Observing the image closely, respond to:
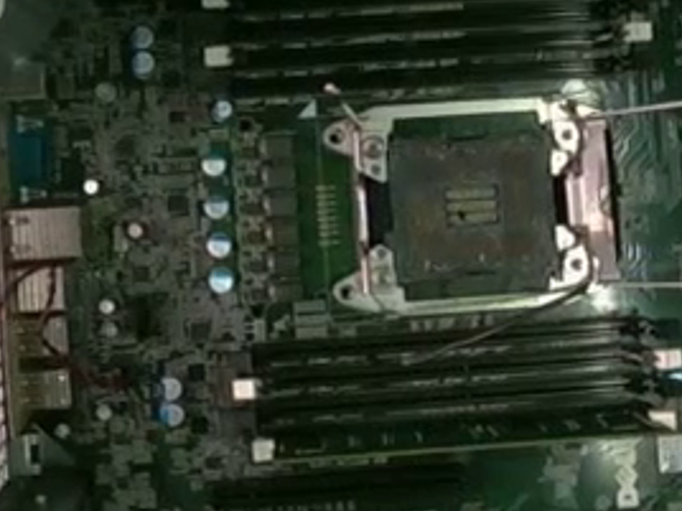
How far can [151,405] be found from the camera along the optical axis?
0.360m

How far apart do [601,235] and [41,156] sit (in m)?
0.200

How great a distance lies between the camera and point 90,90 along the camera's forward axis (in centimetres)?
35.2

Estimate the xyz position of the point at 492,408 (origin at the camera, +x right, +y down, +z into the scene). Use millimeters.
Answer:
(53, 54, 374)

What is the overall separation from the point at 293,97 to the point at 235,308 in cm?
7.8

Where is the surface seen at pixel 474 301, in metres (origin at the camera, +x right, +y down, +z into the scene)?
(0.047, 0.016, 0.371)

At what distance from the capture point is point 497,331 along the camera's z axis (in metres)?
0.374

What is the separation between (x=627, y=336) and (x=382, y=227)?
3.79 inches

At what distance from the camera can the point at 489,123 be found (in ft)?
1.209

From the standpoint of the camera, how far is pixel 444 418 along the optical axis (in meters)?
0.372

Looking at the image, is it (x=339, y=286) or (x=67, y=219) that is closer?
(x=67, y=219)

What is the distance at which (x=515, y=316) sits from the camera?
37.4cm

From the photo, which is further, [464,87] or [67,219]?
[464,87]

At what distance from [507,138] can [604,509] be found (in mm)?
139

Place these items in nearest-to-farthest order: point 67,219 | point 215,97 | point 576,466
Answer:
point 67,219 → point 215,97 → point 576,466

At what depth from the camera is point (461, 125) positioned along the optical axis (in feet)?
1.205

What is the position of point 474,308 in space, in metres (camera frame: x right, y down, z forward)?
(0.047, 0.019, 0.372)

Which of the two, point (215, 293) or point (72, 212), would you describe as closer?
point (72, 212)

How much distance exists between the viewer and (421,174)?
366mm

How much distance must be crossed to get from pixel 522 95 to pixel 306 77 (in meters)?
0.078

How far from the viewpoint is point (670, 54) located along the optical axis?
379 mm

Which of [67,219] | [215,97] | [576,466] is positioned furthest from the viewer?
[576,466]

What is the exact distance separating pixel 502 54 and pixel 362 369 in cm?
12.4
